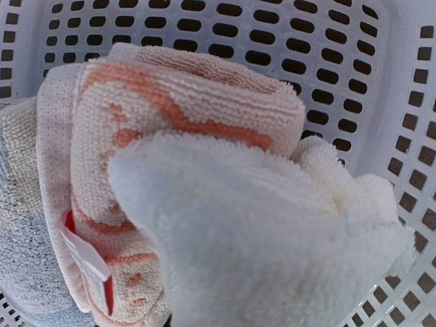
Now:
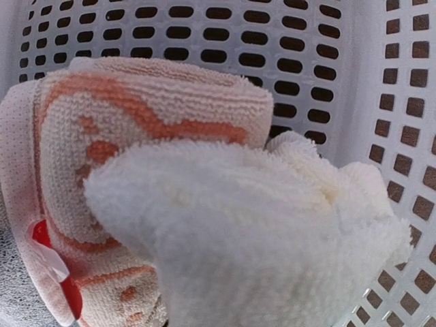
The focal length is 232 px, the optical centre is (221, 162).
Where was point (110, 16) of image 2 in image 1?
[153, 3]
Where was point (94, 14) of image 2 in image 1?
[136, 0]
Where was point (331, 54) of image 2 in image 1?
[365, 70]
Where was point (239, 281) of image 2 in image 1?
moved
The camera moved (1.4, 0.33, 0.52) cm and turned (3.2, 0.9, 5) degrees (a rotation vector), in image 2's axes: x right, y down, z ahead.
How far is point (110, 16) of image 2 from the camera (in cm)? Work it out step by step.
Match in image 1: (153, 3)
Lens distortion: too large to triangulate
Estimated depth ≈ 8.7 cm
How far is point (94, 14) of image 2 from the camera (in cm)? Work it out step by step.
Match in image 1: (136, 0)
Lens distortion: too large to triangulate
Estimated depth ≈ 8.7 cm
